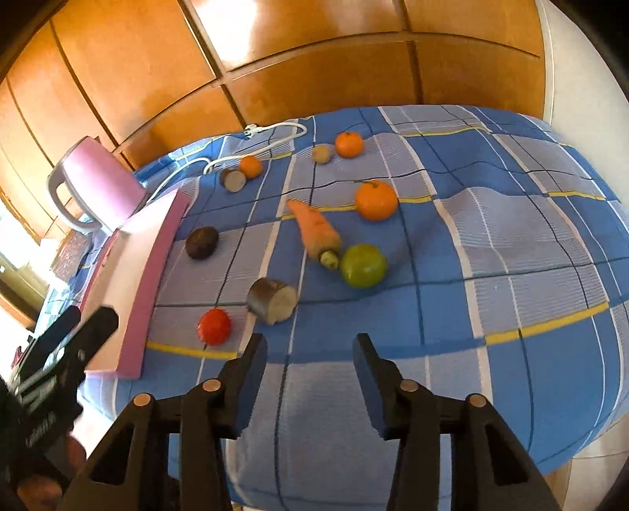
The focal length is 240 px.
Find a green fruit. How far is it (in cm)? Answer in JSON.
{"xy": [362, 265], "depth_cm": 16.3}
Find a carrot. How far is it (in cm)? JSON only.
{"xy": [314, 228], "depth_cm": 20.1}
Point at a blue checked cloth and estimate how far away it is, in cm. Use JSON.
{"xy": [491, 243], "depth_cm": 16.0}
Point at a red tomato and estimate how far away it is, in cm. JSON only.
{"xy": [214, 326], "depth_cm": 17.5}
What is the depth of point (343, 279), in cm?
18.8
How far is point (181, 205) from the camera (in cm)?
33.2
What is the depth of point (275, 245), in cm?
23.6
